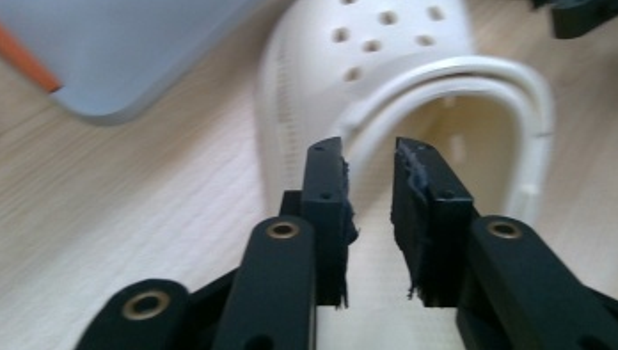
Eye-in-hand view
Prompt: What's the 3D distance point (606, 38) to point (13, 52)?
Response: 39.5 centimeters

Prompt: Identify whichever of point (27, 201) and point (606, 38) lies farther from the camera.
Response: point (606, 38)

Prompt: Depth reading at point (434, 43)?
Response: 16.8 centimeters

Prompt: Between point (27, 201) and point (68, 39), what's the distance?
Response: 8.6 centimeters

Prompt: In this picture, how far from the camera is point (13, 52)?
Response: 19.3 centimeters

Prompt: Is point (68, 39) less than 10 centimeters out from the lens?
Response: no

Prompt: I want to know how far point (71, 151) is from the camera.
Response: 19.7 centimeters

